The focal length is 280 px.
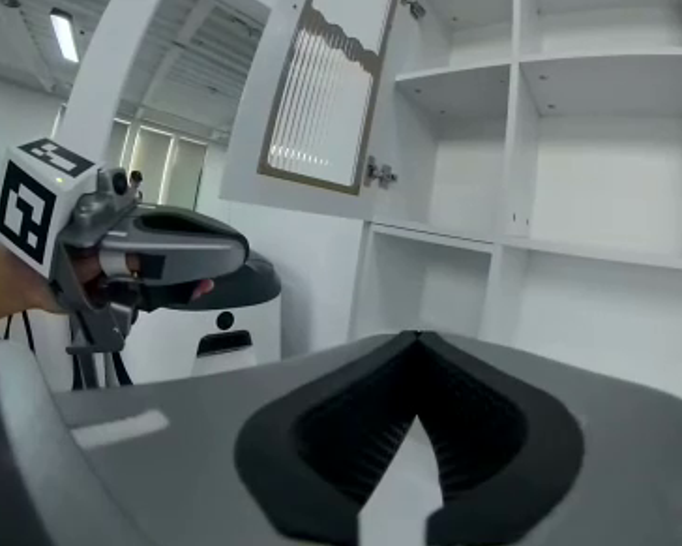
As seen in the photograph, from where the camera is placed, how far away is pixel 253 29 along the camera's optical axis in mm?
1573

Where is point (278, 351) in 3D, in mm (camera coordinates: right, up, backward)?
(-221, -275, -1034)

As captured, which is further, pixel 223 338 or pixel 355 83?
pixel 223 338

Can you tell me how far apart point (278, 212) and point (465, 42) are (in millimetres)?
1019

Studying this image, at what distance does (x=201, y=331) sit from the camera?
0.816 metres

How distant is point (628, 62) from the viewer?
0.202 m

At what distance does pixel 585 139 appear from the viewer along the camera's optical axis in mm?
405

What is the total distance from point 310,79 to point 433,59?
0.417 metres

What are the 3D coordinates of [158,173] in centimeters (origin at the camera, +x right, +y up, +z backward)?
(-386.1, 180.3, -542.0)

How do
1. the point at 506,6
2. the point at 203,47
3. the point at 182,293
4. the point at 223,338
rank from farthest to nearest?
1. the point at 203,47
2. the point at 223,338
3. the point at 506,6
4. the point at 182,293

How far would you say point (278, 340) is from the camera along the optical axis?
1.018 metres

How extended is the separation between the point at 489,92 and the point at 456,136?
0.607ft

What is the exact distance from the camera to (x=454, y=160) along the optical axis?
2.115ft

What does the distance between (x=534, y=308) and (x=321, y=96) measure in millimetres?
624

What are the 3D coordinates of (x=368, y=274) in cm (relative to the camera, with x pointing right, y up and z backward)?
(5.6, -0.5, -60.3)

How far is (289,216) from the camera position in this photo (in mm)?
1216

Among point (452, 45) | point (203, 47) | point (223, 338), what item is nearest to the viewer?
point (452, 45)

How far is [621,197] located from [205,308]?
1.047 meters

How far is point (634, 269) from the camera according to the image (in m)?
0.380

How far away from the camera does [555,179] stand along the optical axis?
1.545 ft

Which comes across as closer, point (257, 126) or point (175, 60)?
point (257, 126)

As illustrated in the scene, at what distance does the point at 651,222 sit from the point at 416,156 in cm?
55.2

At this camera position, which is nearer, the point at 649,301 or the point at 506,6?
the point at 649,301
